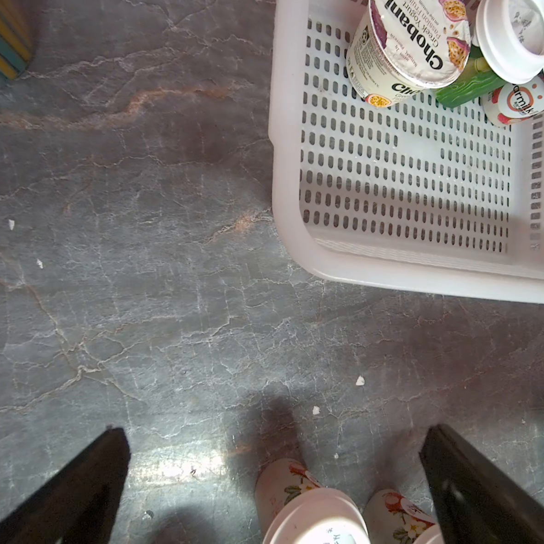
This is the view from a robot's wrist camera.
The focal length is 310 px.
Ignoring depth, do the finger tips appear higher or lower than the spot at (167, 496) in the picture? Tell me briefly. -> In the picture, the finger tips appear higher than the spot at (167, 496).
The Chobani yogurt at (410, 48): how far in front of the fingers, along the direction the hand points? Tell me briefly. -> 0.215 m more.
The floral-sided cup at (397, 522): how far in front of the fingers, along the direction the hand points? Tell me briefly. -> 0.073 m more.
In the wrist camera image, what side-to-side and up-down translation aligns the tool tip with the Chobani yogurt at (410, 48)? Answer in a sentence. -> I'd say 0.101 m to the right and 0.120 m up.
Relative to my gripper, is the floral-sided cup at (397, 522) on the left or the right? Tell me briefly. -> Should be right.
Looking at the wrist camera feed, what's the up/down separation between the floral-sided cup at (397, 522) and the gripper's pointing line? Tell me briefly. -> Target offset 0.197 m down.
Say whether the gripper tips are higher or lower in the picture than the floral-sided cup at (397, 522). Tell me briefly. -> In the picture, the gripper tips appear higher than the floral-sided cup at (397, 522).
